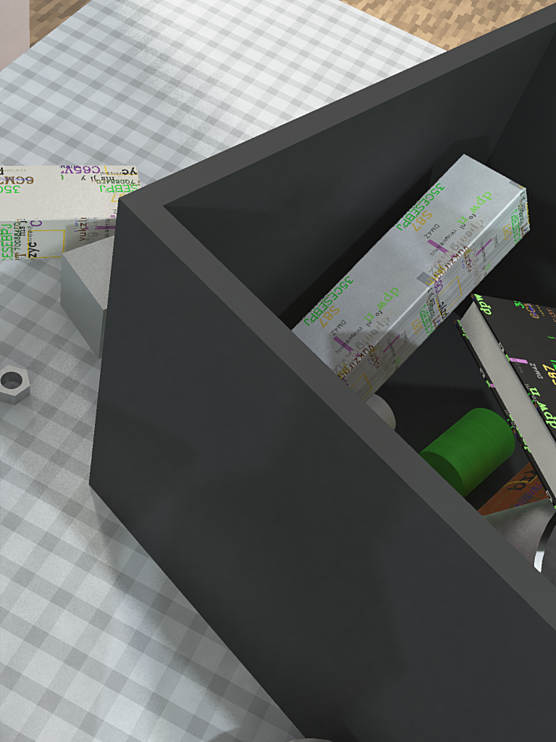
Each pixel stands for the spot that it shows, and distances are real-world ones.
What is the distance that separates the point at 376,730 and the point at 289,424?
0.510ft

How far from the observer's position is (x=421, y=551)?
28.9 cm

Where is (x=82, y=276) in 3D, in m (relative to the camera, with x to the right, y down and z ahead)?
(-0.115, -0.056, 0.519)

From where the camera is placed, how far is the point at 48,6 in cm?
175.1

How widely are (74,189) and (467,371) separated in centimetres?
28.9

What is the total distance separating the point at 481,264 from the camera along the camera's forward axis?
0.467m

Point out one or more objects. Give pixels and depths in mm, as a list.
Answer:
- cylinder (470, 449): 519 mm

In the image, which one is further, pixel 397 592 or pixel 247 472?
pixel 247 472

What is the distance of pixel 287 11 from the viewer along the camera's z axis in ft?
2.690

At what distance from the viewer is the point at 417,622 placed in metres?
0.312

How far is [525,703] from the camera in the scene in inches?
11.33

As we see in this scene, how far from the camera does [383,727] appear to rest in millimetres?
371

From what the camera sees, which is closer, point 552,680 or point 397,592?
point 552,680

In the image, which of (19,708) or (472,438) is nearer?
(19,708)

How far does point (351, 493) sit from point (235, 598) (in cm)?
14.2

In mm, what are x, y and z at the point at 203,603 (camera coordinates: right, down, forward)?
(-38, 120, 454)

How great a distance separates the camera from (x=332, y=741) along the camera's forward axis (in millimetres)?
418

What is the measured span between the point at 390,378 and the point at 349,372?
0.506ft
